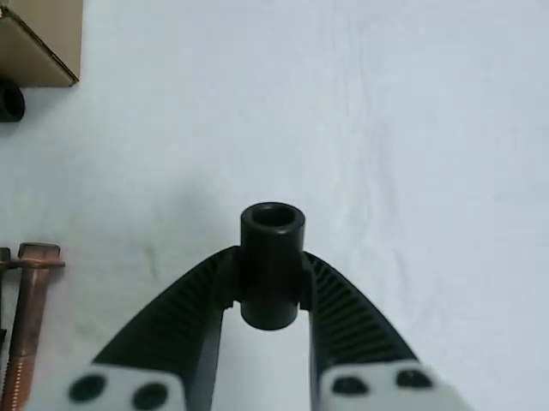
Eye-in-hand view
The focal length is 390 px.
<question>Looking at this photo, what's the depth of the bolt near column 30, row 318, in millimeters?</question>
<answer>161</answer>
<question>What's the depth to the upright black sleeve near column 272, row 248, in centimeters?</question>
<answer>11.7</answer>
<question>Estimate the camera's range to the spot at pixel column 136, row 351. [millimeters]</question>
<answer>84</answer>
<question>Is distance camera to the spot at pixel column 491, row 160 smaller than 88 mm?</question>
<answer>no</answer>
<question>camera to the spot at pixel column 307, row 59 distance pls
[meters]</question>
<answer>0.188</answer>
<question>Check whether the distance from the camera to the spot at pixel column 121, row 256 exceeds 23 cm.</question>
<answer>no</answer>
